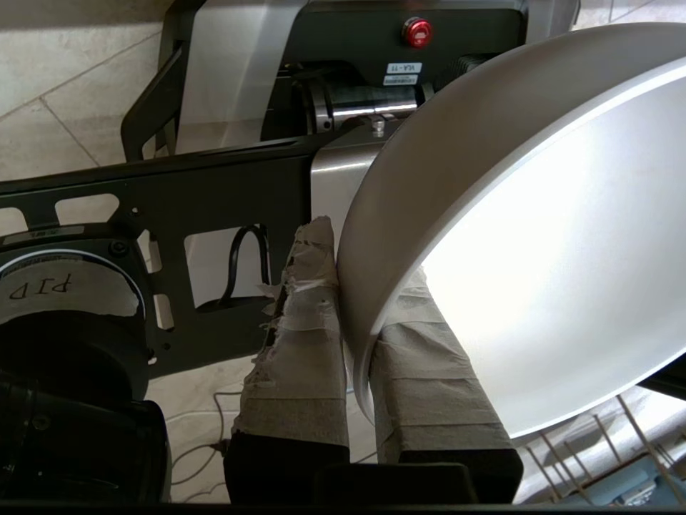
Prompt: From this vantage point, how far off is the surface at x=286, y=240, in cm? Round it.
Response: Approximately 32 centimetres.

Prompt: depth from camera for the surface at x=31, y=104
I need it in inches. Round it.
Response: Approximately 23 inches.

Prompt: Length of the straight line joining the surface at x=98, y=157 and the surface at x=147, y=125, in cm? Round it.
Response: Approximately 28 centimetres.

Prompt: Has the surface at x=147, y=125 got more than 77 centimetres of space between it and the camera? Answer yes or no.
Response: No.

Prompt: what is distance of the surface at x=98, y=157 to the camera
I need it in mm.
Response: Approximately 664 millimetres.

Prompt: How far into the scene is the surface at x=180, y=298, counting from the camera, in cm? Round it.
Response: Approximately 31 centimetres.

